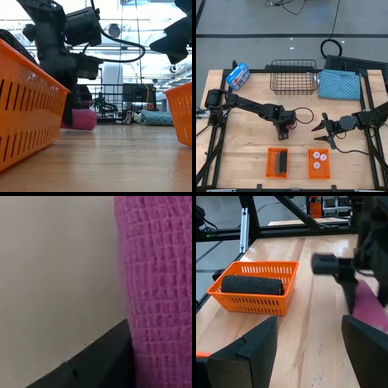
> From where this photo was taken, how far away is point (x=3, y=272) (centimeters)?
around 12.3 centimetres
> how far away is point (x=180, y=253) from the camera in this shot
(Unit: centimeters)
around 8.2 centimetres
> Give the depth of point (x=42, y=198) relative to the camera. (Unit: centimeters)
around 11.8 centimetres
